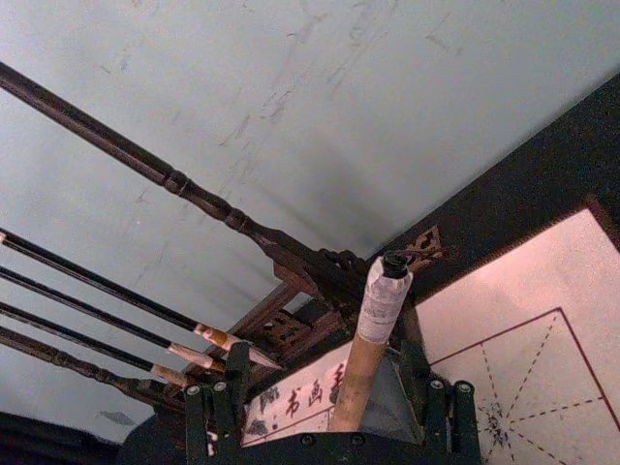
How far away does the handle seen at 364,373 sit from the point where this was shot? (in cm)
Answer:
15.4 cm or so.
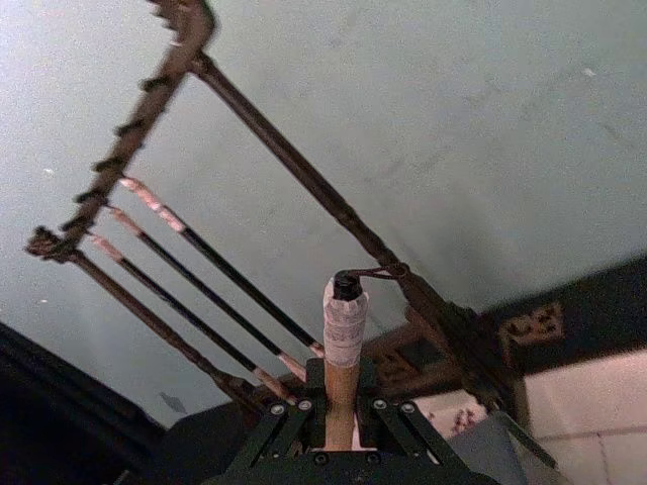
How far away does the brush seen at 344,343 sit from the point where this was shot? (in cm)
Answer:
13.7 cm or so.
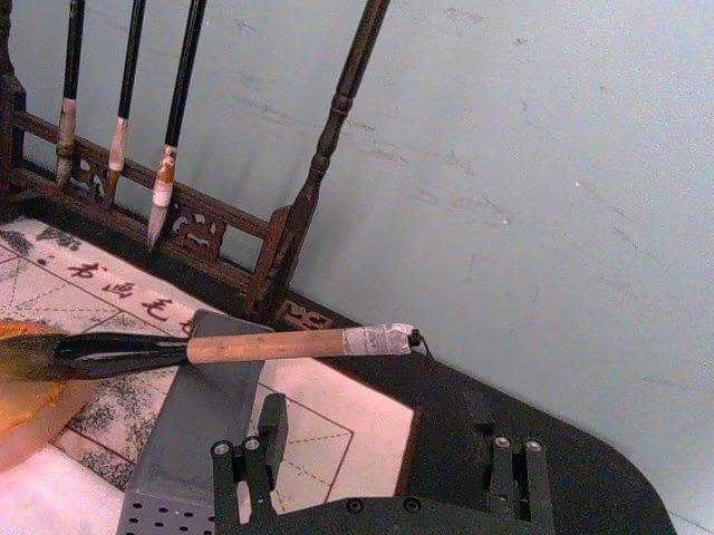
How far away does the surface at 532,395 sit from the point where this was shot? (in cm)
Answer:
43.4 cm or so.
